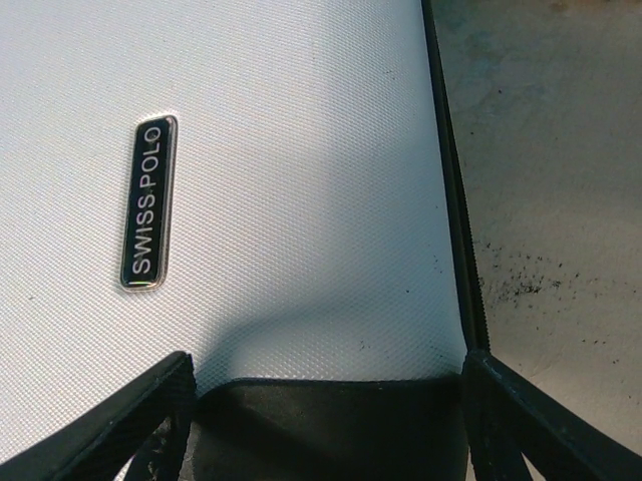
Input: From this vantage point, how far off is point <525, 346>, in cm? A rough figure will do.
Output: 26 cm
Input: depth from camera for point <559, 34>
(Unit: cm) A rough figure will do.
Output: 31 cm
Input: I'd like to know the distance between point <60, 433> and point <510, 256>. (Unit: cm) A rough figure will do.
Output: 28 cm
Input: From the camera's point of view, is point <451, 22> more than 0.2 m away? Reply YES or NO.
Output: YES
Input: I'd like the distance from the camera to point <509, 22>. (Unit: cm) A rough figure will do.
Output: 33 cm
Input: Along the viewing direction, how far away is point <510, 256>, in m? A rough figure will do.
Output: 0.28 m
